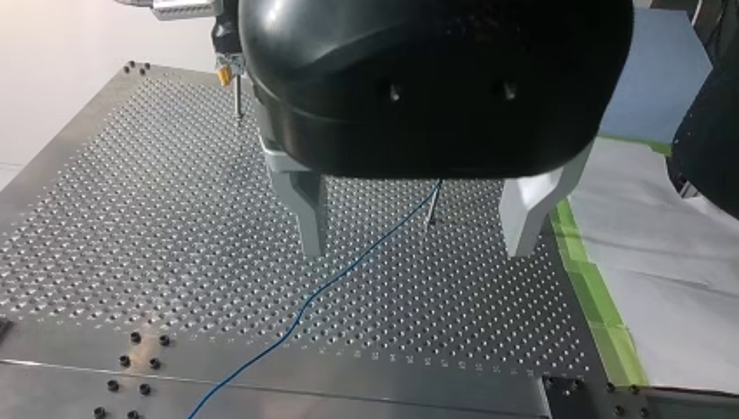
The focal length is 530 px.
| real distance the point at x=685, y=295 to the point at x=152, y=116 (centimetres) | 89 |
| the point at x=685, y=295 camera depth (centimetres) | 76 |
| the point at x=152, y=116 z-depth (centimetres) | 92 |
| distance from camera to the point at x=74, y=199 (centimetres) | 72 |
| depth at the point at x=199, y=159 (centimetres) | 84 |
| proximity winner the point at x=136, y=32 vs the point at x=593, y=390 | point at x=593, y=390 |
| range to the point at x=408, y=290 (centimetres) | 68 |
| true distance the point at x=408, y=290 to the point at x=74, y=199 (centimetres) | 47 |
